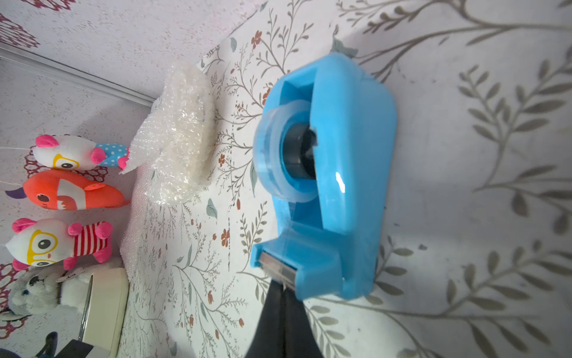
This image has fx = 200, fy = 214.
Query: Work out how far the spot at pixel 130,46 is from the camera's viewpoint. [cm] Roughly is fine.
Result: Approximately 41 centimetres.
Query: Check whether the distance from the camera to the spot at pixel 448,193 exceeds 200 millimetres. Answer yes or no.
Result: no
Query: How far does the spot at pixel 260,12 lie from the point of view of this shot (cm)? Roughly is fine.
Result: Approximately 21 centimetres.
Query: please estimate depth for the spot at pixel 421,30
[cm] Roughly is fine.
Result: 10 centimetres, roughly.
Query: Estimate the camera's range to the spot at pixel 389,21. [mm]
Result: It's about 108 millimetres away.
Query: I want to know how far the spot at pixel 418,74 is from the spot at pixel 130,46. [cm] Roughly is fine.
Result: About 54 centimetres, straight-line.
